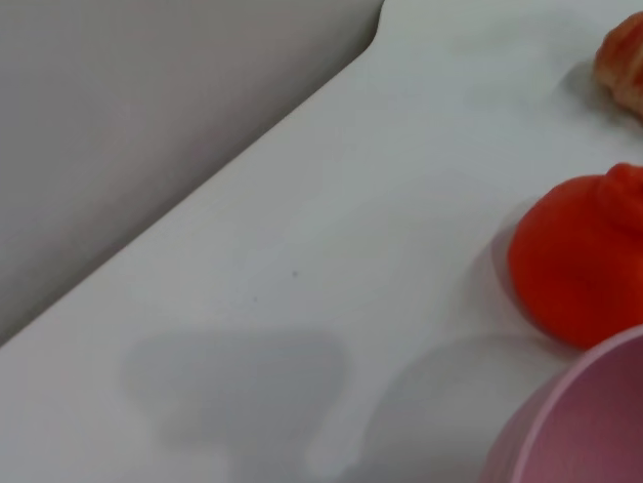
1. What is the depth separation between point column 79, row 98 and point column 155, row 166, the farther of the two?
6.8 cm
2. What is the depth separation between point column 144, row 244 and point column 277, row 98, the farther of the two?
6.8 cm
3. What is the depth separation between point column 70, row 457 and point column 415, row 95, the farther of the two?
10.4 cm
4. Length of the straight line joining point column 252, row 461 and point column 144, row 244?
12.9 cm
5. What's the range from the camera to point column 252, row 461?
27.1 cm
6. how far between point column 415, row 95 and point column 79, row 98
19.3 cm
